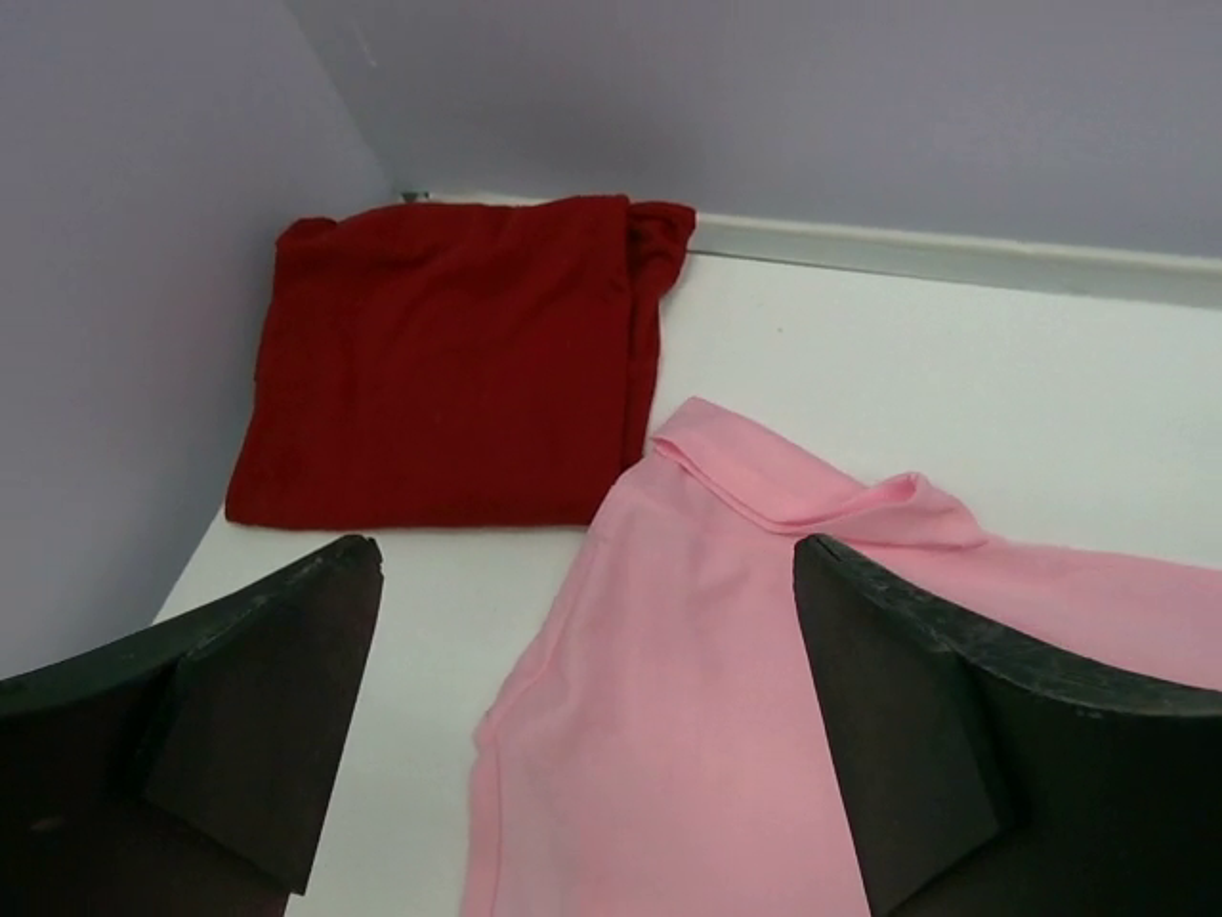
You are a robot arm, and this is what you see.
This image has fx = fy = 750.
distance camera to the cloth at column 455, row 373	16.7 in
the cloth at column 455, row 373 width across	9.7 in
